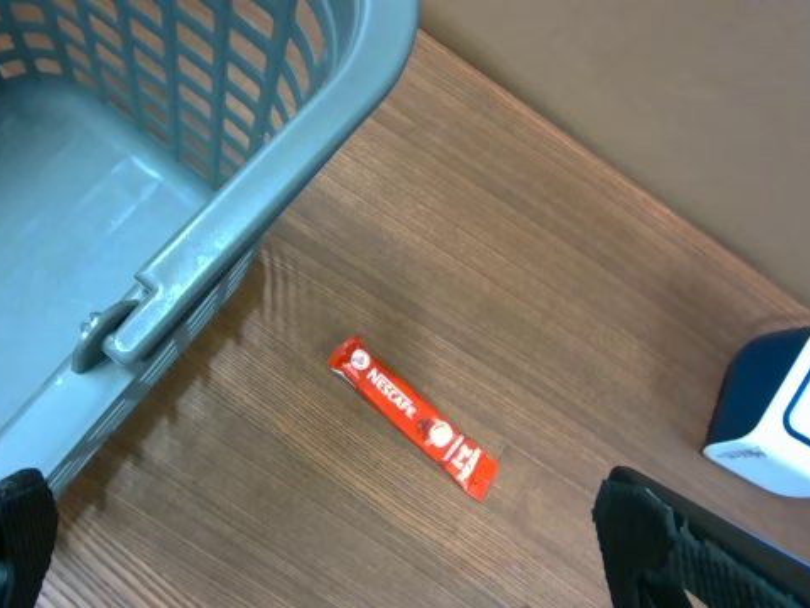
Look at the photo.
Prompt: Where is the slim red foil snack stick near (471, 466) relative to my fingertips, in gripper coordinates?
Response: 111 mm to the right, 225 mm down and 253 mm forward

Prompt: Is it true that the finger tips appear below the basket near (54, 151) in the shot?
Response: yes

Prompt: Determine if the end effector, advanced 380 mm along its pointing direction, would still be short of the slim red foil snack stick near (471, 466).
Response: no

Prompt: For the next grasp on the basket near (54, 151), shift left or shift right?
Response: left

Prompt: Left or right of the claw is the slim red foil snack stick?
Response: right

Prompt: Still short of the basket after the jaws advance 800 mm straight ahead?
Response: no

